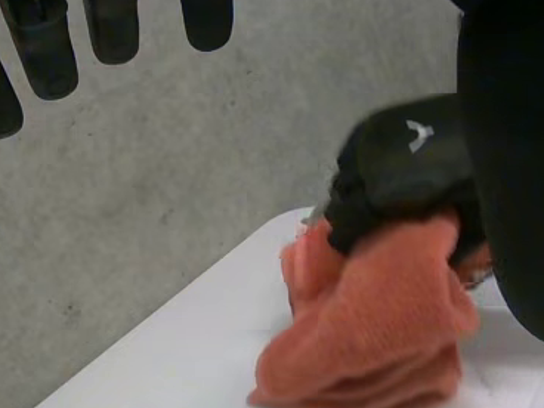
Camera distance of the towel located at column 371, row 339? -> approximately 0.385 m
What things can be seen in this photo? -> An orange-red cloth, black gripper parts, a white surface and a floor
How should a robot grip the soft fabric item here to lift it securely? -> Pinch a thick fold of it firmly and lift slowly so it doesn't slip out.
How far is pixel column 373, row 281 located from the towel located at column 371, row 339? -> approximately 0.038 m
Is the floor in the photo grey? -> Yes, the floor is grey.
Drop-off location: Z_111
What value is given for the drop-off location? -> Z_111
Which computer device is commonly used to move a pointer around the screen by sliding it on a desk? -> A mouse
